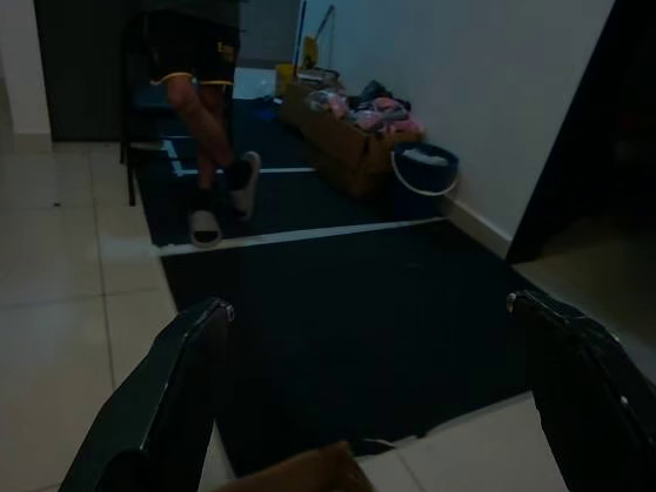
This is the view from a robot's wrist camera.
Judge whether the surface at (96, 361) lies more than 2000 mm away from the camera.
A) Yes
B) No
B)
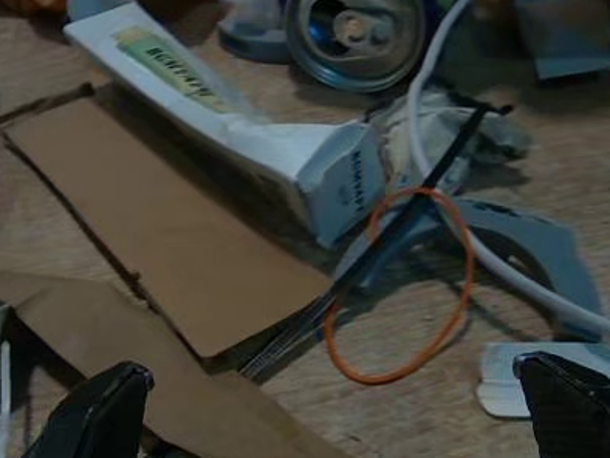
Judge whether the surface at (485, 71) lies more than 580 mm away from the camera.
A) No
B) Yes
A)
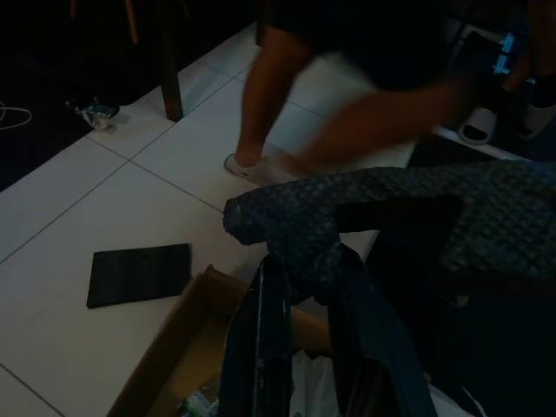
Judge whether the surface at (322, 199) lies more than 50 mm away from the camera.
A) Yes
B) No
A)
